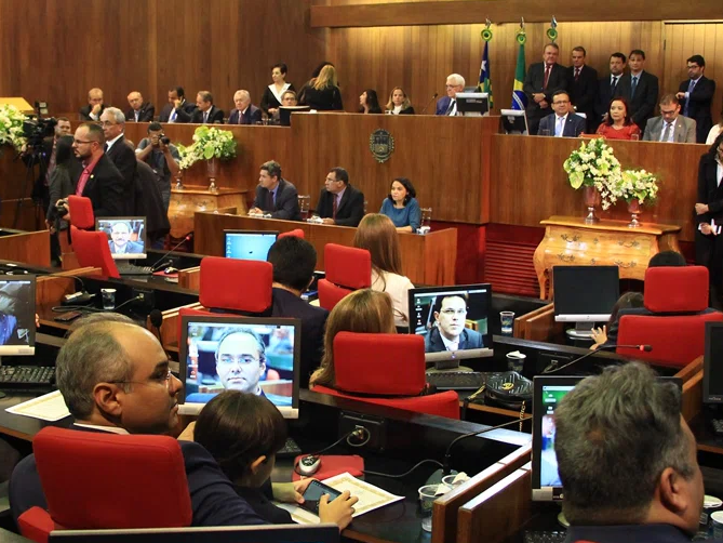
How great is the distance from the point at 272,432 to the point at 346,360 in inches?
45.8

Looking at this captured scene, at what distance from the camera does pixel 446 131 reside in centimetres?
995

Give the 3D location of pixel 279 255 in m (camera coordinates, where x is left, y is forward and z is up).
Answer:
(0.39, 5.20, 0.07)

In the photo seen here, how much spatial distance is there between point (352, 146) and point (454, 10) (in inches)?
129

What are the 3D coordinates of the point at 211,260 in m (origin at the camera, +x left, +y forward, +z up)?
(0.73, 5.30, 0.05)

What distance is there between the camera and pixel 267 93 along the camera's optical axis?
41.2ft

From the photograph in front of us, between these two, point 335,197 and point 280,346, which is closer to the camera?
point 280,346

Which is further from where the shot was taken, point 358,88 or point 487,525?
point 358,88

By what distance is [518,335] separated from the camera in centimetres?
603

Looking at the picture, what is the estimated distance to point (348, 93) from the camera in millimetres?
14159

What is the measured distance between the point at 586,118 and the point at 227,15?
5.34 m

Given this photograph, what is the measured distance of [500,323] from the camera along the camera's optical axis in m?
6.17

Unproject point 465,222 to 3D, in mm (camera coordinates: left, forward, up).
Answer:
(-936, 10052, 447)

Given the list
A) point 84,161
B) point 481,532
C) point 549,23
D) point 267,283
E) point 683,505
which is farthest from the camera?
point 549,23

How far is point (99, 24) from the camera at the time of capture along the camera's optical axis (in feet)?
45.8

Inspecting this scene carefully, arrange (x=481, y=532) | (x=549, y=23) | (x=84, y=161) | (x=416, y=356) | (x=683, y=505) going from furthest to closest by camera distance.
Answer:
(x=549, y=23) > (x=84, y=161) > (x=416, y=356) > (x=481, y=532) > (x=683, y=505)

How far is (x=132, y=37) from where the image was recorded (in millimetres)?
14075

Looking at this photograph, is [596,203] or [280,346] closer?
[280,346]

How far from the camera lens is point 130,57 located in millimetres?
14118

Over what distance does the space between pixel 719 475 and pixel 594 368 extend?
1.80 meters

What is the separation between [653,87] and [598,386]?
9613 millimetres

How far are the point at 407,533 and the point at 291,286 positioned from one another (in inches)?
89.0

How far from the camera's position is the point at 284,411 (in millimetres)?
3911
